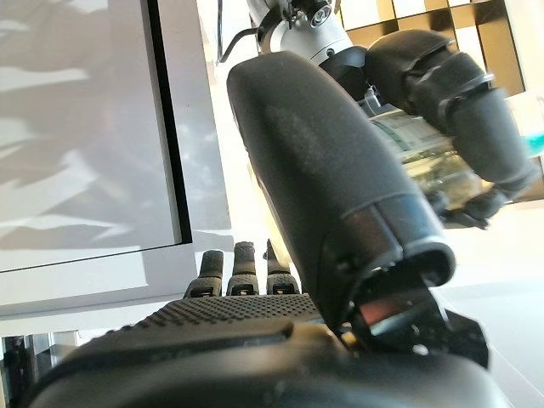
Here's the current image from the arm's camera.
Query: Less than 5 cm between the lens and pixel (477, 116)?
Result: no
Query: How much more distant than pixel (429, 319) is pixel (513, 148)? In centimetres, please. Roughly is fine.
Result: about 5 cm
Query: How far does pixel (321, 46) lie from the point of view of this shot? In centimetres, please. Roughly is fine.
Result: about 19 cm
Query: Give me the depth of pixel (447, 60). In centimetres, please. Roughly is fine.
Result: about 11 cm
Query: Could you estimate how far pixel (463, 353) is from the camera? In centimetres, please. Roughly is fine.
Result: about 5 cm
